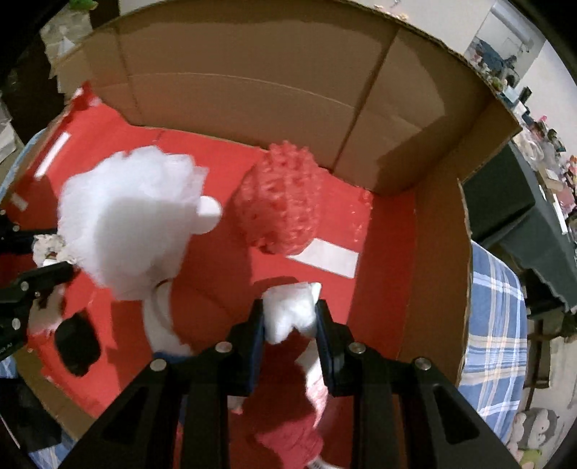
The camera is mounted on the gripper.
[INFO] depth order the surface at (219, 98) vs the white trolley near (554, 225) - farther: White trolley not found.
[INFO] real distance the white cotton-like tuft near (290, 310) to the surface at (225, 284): 5.4 cm.
